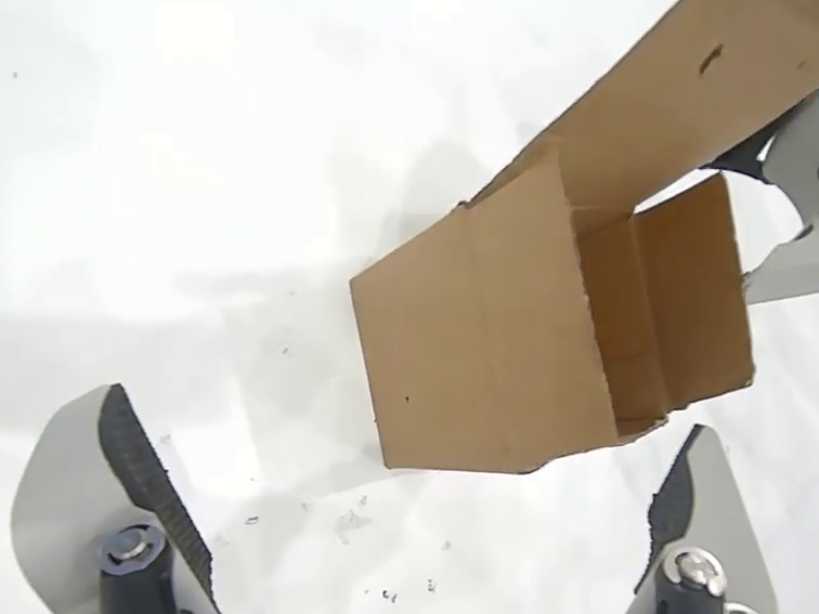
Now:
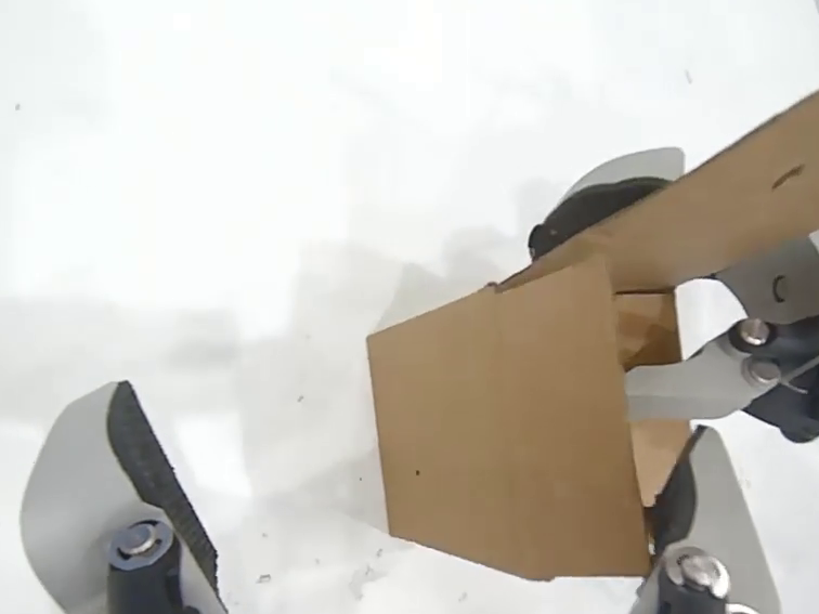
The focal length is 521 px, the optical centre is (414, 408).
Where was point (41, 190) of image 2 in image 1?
[39, 151]
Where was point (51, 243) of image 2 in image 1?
[49, 200]
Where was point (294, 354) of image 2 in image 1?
[279, 309]
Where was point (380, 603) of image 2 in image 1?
[368, 548]
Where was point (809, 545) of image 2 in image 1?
[792, 511]
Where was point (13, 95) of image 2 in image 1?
[13, 66]
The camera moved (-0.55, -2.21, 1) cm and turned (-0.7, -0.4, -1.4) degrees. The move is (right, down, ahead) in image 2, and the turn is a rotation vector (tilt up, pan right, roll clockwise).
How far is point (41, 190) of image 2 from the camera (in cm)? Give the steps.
Match in image 1: (39, 151)
Lens distortion: too large to triangulate
Estimated depth: about 15.0 cm
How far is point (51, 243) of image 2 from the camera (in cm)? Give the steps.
Match in image 1: (49, 200)
Lens distortion: too large to triangulate
Estimated depth: about 15.1 cm
